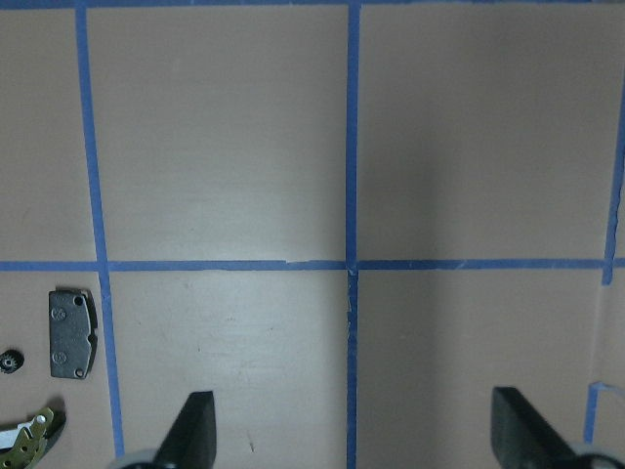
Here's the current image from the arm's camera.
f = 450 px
**Quick one: depth of the small black toothed bearing gear seen at (12, 361)? Measure in mm.**
Close to 447 mm.

**how far sideways is the small black toothed bearing gear seen at (12, 361) from the tool tip
Measure in mm.**
About 315 mm to the left.

